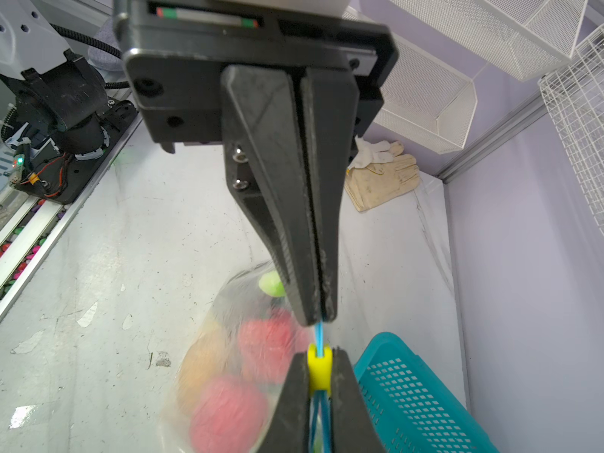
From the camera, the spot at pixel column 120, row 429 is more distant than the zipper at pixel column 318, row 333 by 230 millimetres.
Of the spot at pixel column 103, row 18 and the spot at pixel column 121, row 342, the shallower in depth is the spot at pixel column 121, row 342.
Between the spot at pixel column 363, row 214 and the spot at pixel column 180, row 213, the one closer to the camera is the spot at pixel column 180, row 213.
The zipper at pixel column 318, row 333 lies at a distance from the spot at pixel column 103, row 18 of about 764 millimetres.
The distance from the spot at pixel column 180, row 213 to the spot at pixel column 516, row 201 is 657 millimetres.
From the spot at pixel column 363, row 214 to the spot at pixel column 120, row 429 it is 492 millimetres.
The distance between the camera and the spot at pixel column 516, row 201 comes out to 506 millimetres.
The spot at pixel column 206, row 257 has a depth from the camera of 424 millimetres.
